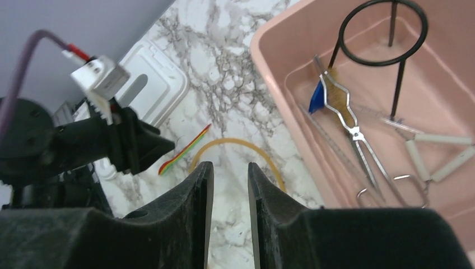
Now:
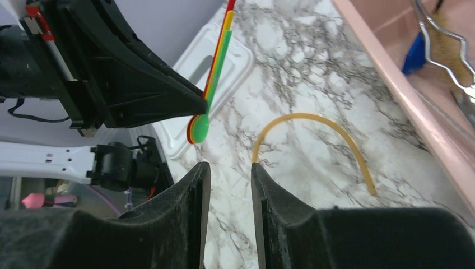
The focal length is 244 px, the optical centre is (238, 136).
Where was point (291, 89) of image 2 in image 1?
[223, 115]
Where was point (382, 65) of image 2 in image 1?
[287, 121]
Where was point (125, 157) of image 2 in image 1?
[51, 182]
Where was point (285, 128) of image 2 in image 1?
[218, 151]
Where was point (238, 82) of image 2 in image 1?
[174, 104]
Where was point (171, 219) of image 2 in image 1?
on the gripper
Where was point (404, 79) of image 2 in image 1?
[301, 135]
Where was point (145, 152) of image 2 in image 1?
[74, 172]
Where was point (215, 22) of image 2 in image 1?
[149, 39]
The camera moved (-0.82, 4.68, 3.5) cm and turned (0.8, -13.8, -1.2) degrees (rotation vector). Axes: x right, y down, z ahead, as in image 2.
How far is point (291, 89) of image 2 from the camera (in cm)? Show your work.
Same point in image 1: (223, 115)
Lens distortion: small
Without the rotation = (223, 115) rotated by (-0.8, 13.8, 1.2) degrees = (283, 118)
Disparity in y = 118 - 89 = 29 px
Pixels from centre = 118 - 136 = -18 px
Depth = (focal length * move down - pixels from centre * move ahead) / disparity = (244 * 4.68 - (-18) * 3.5) / 29 = (1141.92 - (-63)) / 29 = 1204.92 / 29 = 41.5 cm
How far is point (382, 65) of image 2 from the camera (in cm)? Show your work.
Same point in image 1: (287, 121)
Lens distortion: small
Without the rotation = (287, 121) rotated by (-0.8, 13.8, 1.2) degrees = (353, 125)
Disparity in y = 125 - 65 = 60 px
Pixels from centre = 125 - 136 = -11 px
Depth = (focal length * move down - pixels from centre * move ahead) / disparity = (244 * 4.68 - (-11) * 3.5) / 60 = (1141.92 - (-38.5)) / 60 = 1180.42 / 60 = 19.7 cm
